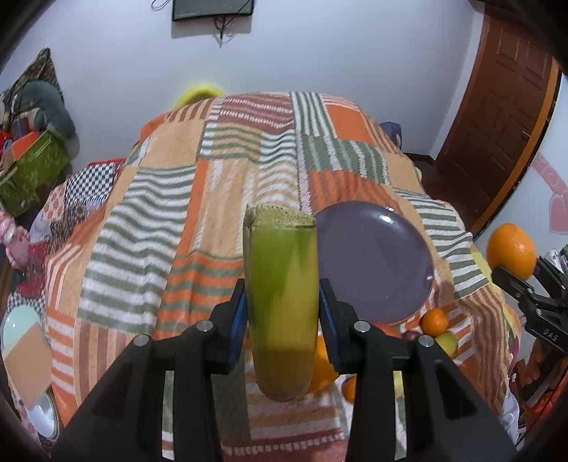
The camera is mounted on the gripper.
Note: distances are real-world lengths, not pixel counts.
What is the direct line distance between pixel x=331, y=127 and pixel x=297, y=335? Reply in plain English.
Roughly 51.3 centimeters in a straight line.
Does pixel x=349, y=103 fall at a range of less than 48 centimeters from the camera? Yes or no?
No.
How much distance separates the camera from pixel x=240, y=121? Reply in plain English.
I'd estimate 41.7 centimeters.
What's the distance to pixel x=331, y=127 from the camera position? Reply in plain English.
49.3 centimeters or so.
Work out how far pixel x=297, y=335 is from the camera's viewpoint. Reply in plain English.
Depth: 9.3 centimeters.
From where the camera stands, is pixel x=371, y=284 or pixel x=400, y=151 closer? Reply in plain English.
Closer: pixel x=371, y=284
